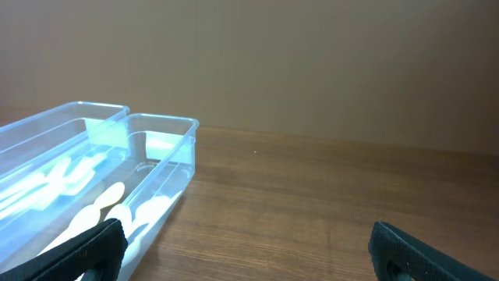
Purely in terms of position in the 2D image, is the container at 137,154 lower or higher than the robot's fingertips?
higher

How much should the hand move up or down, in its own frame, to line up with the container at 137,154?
down by 15.4 cm

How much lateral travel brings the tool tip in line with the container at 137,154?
left by 21.0 cm

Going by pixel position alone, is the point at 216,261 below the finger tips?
yes

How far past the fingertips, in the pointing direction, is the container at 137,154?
approximately 35.1 cm

